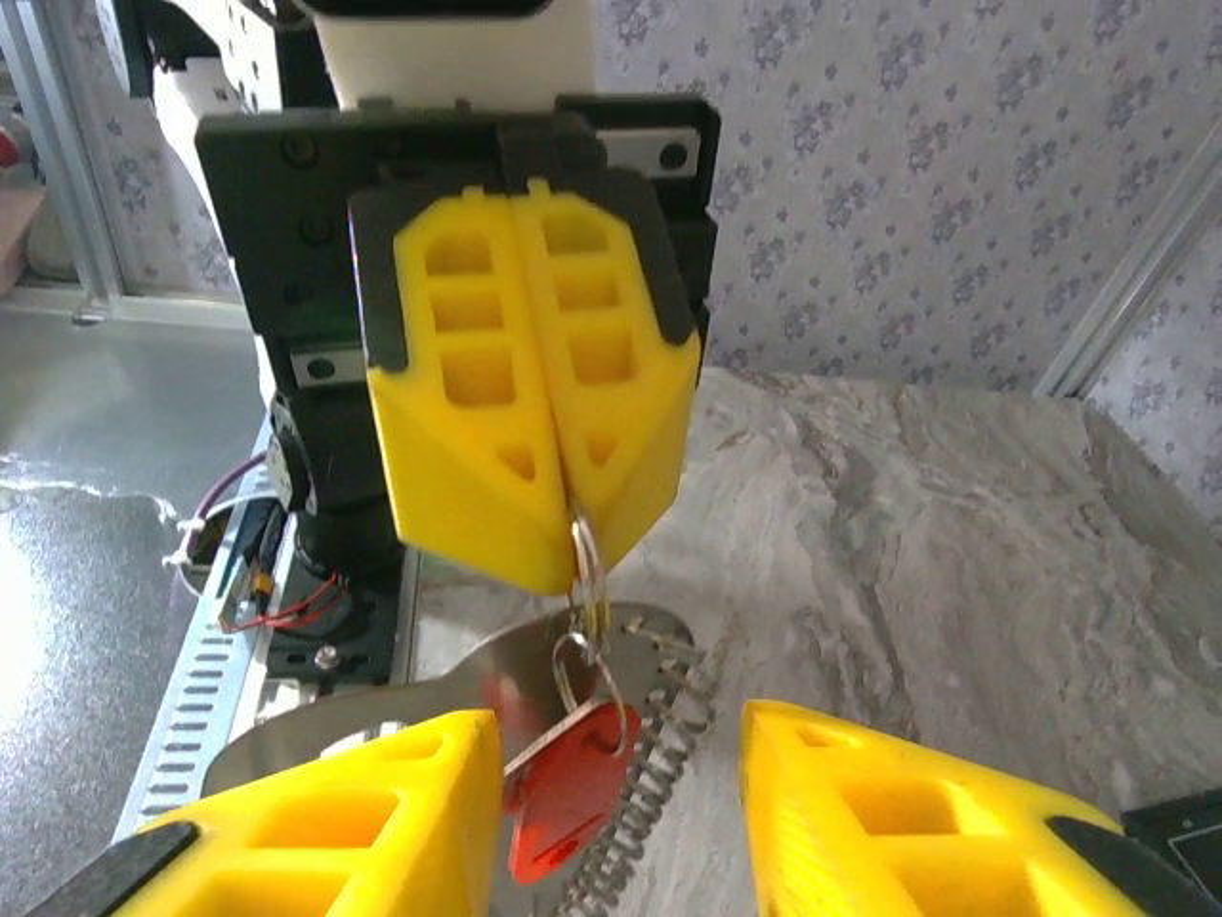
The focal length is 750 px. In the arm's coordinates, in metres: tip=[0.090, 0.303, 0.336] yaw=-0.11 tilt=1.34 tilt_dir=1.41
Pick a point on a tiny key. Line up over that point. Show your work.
Tiny key: pixel (569, 799)
Where the gripper would land: (584, 848)
Gap right in the picture ≈ -0.004 m
Gap up in the picture ≈ 0.005 m
Picture right, in the arm's axes = (cos(yaw), sin(yaw)) = (cos(-0.11), sin(-0.11)) = (0.994, -0.110)
Picture up, in the arm's axes = (-sin(yaw), cos(yaw)) = (0.110, 0.994)
Move = gap right · picture right + gap up · picture up = -0.004 · (0.994, -0.110) + 0.005 · (0.110, 0.994) = (-0.003, 0.005) m
Goal = tip + move = (0.090, 0.303) + (-0.003, 0.005) = (0.087, 0.308) m
Distance to move = √((-0.003)² + 0.005²) = 0.006 m
Lined up before the move (within 0.02 m)? 0.006 < 0.02, so yes
